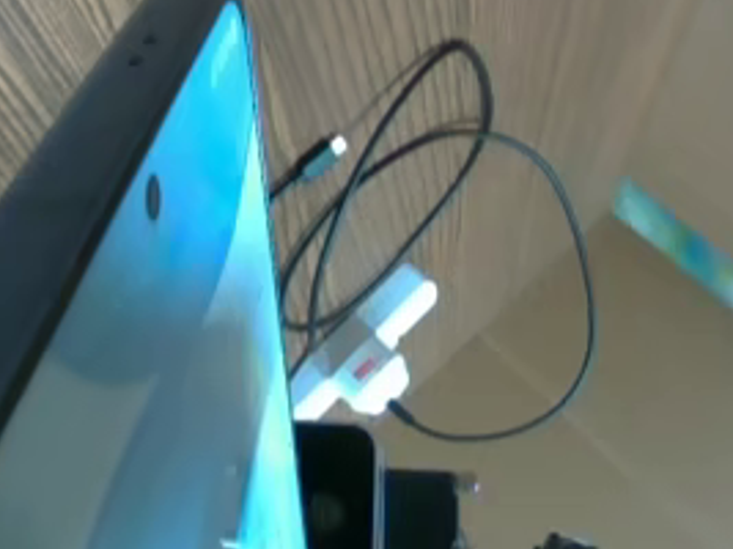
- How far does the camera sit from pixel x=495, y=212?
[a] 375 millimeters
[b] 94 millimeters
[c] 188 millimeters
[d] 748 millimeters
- [d] 748 millimeters
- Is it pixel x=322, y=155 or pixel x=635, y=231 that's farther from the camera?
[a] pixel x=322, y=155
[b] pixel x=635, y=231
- [b] pixel x=635, y=231
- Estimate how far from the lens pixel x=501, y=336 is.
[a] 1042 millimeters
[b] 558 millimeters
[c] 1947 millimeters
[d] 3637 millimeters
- [a] 1042 millimeters
